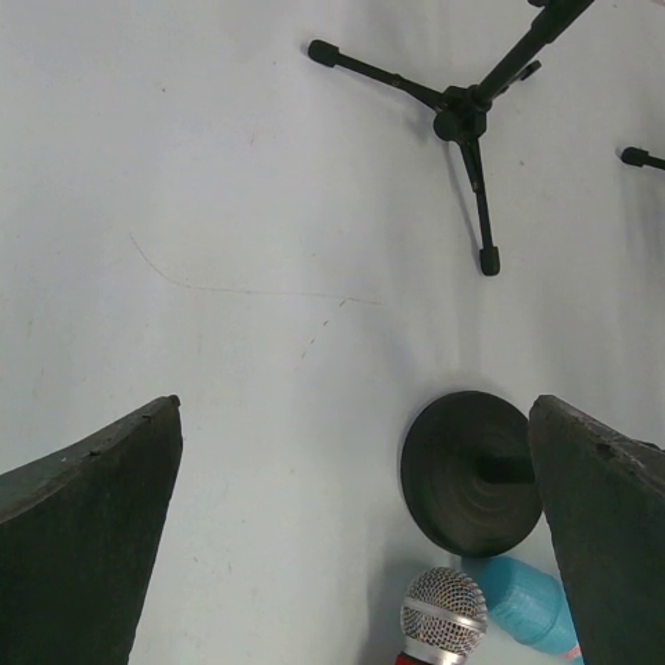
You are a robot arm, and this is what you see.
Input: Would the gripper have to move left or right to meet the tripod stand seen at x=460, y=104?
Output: Right
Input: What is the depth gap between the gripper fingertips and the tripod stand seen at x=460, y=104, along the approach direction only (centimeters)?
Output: 32.7 centimetres
